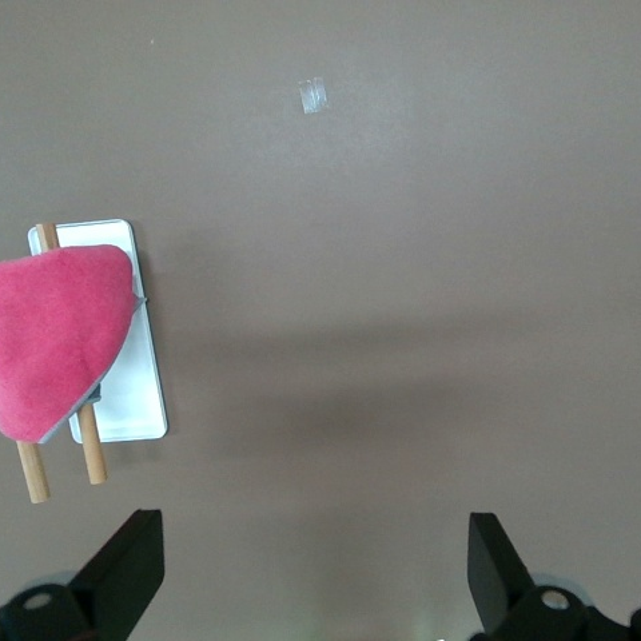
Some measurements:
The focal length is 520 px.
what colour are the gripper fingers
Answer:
black
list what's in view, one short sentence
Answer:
A pink cloth with a grey edge, wooden sticks, a white tray, a small piece of clear tape and two black gripper fingers over a grey-brown surface.
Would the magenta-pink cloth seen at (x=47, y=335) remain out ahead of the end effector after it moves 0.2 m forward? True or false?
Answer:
true
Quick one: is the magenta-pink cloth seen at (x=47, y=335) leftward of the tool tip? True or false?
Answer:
true
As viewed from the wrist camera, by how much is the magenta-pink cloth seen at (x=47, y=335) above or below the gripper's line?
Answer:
up 0.030 m
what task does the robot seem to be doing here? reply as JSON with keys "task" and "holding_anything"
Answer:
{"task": "probably handling or picking up the cloth lying over the wooden sticks and tray", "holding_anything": false}
